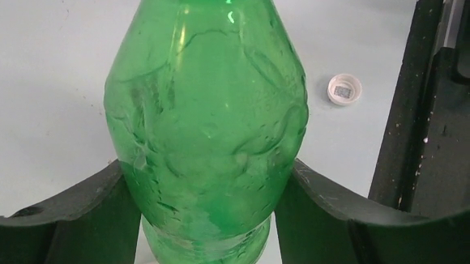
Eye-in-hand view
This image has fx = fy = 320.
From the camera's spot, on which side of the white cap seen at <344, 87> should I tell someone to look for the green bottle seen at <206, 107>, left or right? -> left
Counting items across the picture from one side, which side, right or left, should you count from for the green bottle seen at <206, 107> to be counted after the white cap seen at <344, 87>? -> right
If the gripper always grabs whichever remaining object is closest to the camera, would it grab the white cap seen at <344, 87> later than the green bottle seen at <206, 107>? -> yes
